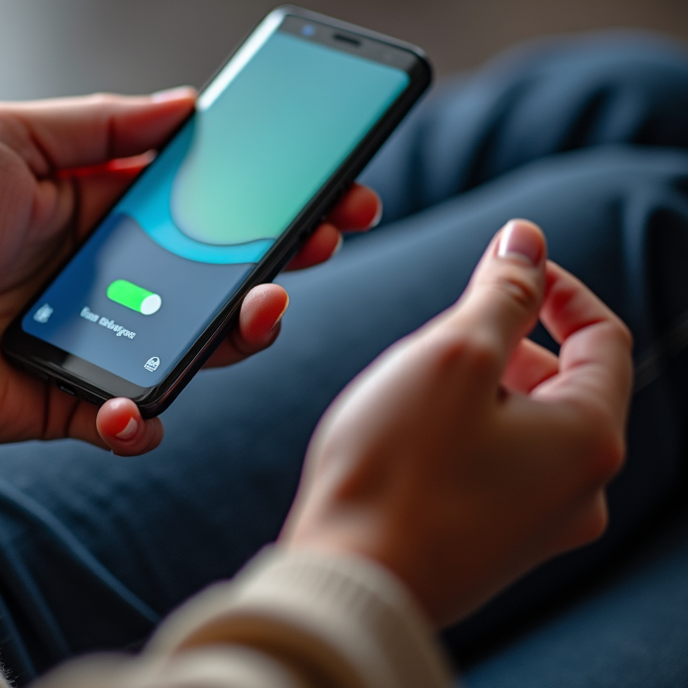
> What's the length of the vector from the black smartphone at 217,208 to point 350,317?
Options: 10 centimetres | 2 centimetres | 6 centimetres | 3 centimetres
6 centimetres
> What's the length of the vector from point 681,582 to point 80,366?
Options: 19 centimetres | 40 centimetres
19 centimetres
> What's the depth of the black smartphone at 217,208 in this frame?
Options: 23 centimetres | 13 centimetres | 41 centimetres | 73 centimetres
41 centimetres
